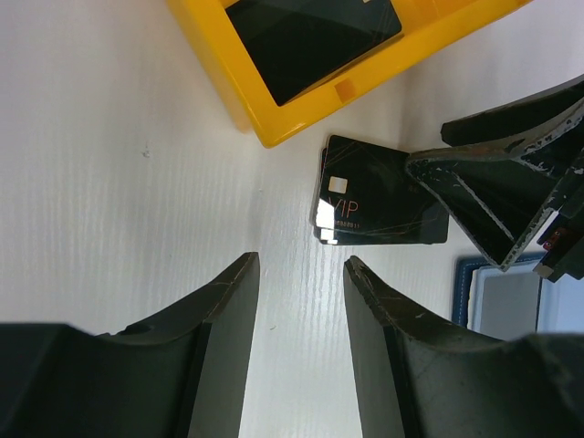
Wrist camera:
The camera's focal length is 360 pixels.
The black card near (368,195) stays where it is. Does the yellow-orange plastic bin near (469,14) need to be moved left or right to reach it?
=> left
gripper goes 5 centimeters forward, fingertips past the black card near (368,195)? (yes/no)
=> no
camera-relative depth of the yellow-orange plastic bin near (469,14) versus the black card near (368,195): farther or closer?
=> closer
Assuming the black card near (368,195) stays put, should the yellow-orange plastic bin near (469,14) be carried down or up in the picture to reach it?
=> down
